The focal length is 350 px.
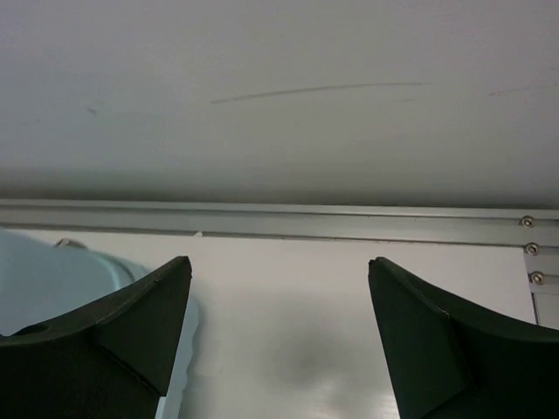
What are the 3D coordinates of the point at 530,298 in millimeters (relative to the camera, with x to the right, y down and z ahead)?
(223, 77, 309)

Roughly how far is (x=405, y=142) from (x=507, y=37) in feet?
0.36

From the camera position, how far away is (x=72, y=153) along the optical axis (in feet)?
1.30

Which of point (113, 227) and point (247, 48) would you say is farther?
point (113, 227)

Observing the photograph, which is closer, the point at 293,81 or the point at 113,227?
the point at 293,81

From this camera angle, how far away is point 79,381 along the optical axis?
0.07 meters

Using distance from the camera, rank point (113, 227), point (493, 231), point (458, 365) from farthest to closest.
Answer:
point (113, 227) → point (493, 231) → point (458, 365)

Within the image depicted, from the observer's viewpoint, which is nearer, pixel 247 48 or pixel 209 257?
pixel 247 48

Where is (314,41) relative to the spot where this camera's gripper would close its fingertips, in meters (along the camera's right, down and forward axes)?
(0.022, -0.138, 0.082)

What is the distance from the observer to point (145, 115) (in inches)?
12.72

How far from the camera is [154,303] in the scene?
105 mm

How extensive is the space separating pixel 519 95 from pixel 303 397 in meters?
0.30

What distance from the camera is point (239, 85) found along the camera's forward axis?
27.5cm

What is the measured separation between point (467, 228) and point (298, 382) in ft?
0.75

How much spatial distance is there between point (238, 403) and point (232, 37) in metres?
0.31

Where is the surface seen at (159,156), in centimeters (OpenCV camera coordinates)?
(-14.0, -6.3, 38.0)

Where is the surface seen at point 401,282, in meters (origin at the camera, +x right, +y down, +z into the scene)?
(0.037, 0.022, 0.109)

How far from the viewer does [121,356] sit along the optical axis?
0.08 m

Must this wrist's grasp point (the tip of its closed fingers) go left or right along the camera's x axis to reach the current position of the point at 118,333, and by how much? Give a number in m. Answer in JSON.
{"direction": "left", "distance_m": 0.038}

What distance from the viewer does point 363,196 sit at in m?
0.39

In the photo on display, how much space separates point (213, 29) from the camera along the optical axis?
23.3 centimetres

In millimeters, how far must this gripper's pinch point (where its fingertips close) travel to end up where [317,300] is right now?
208

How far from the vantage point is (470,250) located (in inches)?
13.28

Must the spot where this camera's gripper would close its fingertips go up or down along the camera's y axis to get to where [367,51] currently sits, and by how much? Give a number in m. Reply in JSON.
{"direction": "up", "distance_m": 0.132}

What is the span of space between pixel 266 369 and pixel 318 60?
27.3cm

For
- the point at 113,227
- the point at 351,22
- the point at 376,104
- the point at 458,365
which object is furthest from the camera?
the point at 113,227

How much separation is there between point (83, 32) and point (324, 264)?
0.938 ft
